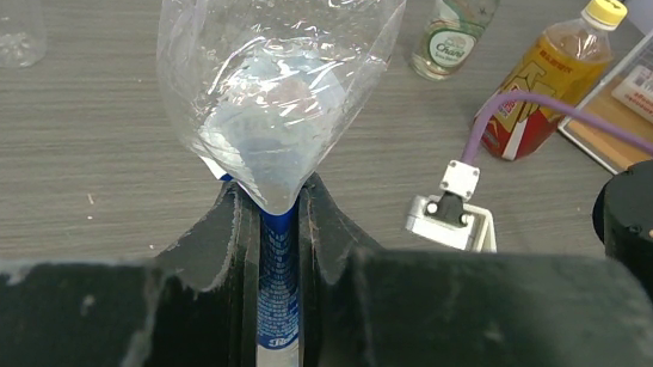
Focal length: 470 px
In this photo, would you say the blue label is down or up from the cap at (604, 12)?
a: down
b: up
a

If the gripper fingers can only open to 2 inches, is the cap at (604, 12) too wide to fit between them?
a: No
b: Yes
a

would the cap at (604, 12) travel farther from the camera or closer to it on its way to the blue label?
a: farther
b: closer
b

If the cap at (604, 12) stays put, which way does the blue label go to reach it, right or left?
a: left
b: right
b

